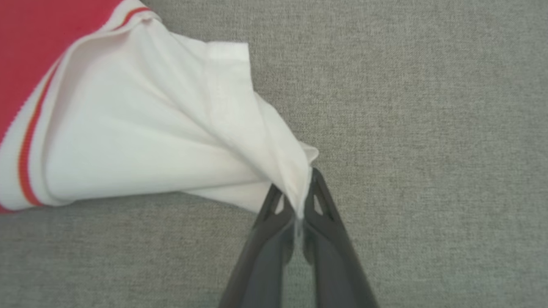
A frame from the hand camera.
**Question:** How far back from the lens is pixel (x=497, y=49)? Reply in plain English.
**Answer:** Roughly 158 mm from the viewpoint.

**Question:** From the camera, how far is pixel (x=176, y=128)? Reply in plain English.
**Answer:** I'd estimate 124 mm.

**Question:** the depth at pixel (x=190, y=14)? Reply in plain English.
**Answer:** Depth: 162 mm.

**Question:** Can you tell how far pixel (x=188, y=109) is from the camera? Reply in plain English.
**Answer:** It's roughly 120 mm from the lens.

**Question:** Depth reading at pixel (x=515, y=118)? Reply in plain English.
**Answer:** Close to 148 mm.

